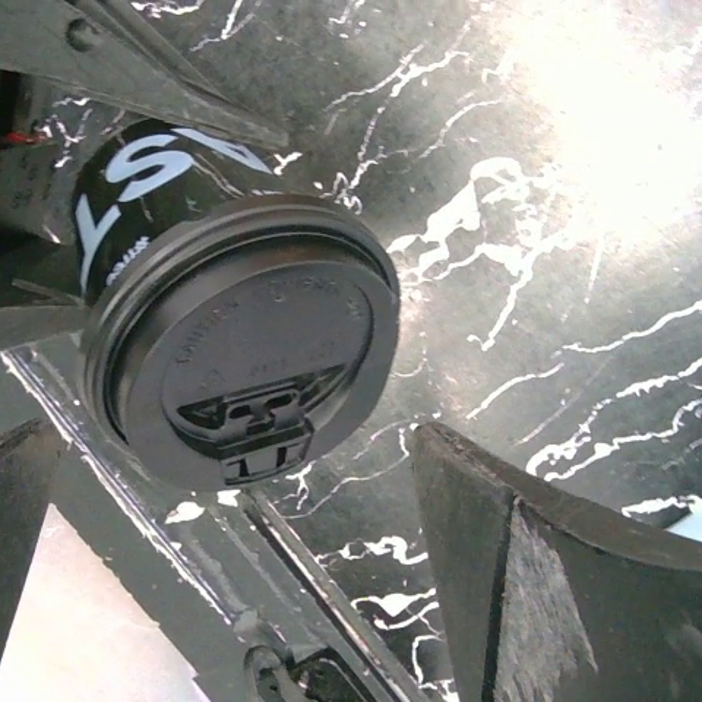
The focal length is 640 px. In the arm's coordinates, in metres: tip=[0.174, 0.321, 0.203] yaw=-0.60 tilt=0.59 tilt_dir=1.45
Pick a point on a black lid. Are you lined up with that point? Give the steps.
Black lid: at (242, 329)
Spot straight below the gripper: (257, 395)
Gap right in the image ≈ 0.000 m
Gap up in the image ≈ 0.022 m
Image right, in the arm's axes = (cos(yaw), sin(yaw)) = (cos(-0.60), sin(-0.60)) = (0.825, -0.565)
Image up, in the arm's axes = (-sin(yaw), cos(yaw)) = (0.565, 0.825)
Move = gap right × image right + gap up × image up = 0.000 × (0.825, -0.565) + 0.022 × (0.565, 0.825) = (0.012, 0.018) m
Goal = tip + move = (0.174, 0.321) + (0.012, 0.018) = (0.186, 0.339) m
Distance to move = √(0.012² + 0.018²) = 0.022 m
Lined up (within 0.02 m)? 0.022 ≥ 0.02, so no
